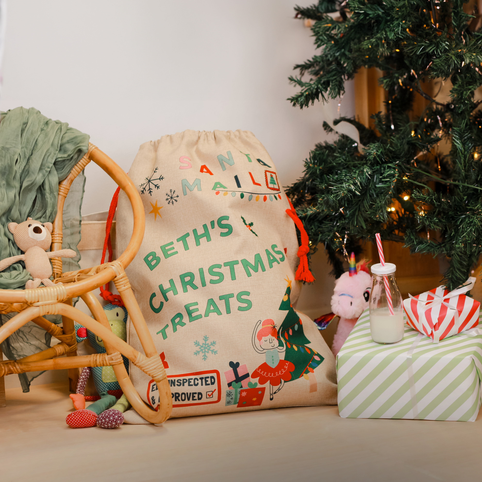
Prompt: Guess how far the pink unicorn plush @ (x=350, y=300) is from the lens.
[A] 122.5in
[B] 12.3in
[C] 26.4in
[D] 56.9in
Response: [D]

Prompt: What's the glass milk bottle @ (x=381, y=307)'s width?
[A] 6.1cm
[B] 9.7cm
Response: [A]

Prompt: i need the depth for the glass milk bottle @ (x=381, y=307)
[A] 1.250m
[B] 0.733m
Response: [A]

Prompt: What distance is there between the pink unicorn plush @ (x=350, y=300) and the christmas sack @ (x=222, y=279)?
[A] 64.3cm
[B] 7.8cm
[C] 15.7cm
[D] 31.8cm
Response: [D]

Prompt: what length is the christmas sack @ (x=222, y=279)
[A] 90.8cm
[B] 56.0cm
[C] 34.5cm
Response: [B]

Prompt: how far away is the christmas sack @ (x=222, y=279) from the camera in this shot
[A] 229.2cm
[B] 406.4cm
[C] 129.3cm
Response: [C]

